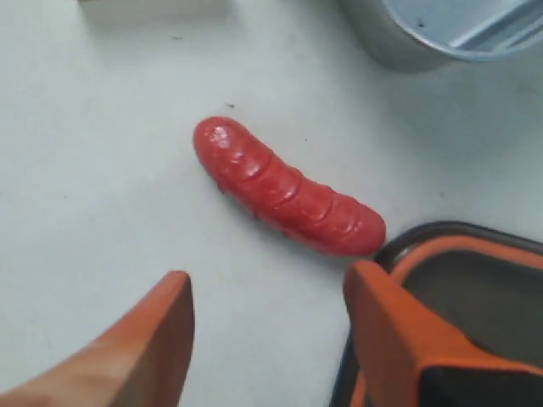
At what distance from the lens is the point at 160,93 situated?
0.199 meters

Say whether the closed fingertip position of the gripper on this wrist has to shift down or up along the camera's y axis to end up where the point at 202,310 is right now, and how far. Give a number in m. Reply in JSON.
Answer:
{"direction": "down", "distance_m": 0.026}

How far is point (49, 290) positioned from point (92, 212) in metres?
0.041

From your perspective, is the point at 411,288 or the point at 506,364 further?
the point at 411,288

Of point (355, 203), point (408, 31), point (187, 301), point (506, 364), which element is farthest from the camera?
point (355, 203)

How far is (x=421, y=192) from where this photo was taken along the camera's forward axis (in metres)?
0.204

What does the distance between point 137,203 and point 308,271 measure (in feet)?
0.288

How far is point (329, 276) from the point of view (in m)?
0.201

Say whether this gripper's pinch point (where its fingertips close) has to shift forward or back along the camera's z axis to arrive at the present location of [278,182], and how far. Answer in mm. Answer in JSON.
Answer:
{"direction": "forward", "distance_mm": 59}

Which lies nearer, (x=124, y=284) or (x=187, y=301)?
(x=187, y=301)

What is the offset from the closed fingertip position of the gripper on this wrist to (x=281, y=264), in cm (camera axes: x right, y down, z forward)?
(0.4, 0.4, 8.0)

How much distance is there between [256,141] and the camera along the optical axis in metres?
0.188

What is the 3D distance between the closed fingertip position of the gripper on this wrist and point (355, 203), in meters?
0.079

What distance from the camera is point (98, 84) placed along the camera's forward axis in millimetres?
198

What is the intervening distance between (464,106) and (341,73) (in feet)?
0.204

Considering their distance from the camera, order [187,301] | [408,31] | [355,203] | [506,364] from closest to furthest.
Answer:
[506,364] → [187,301] → [408,31] → [355,203]

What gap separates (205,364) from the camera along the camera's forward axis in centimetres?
19.8

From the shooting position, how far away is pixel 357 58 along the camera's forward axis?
20.3cm

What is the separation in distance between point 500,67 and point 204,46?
14.4 cm

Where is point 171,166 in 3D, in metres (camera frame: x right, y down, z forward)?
(-0.047, -0.009, 0.199)

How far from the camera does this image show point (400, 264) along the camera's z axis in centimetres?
19.1

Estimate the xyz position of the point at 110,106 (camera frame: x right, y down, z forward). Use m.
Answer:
(-0.075, -0.037, 0.198)

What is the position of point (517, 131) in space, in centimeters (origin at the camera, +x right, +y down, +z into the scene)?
(12.1, -2.6, 20.6)

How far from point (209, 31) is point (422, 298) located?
16.2 cm

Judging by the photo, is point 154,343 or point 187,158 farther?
point 187,158

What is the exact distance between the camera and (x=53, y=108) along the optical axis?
0.197m

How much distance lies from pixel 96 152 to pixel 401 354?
0.544ft
